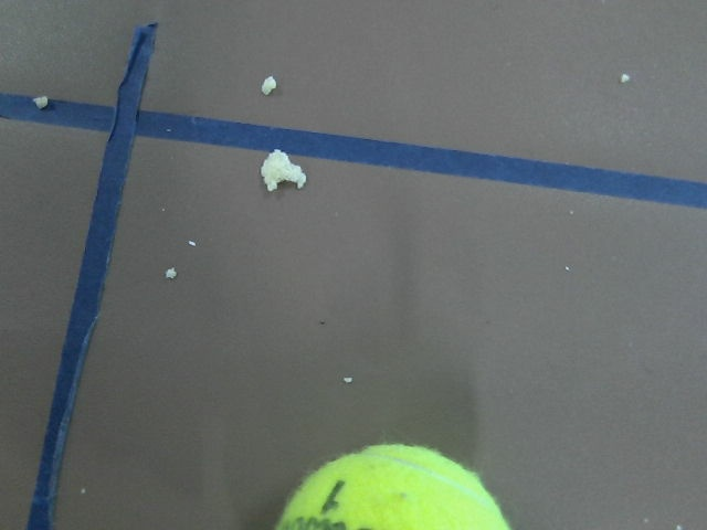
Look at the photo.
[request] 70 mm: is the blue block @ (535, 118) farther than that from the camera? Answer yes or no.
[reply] Not found
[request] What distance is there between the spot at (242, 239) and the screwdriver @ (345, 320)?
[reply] No screwdriver in this image
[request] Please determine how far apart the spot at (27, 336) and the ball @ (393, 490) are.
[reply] 139 mm
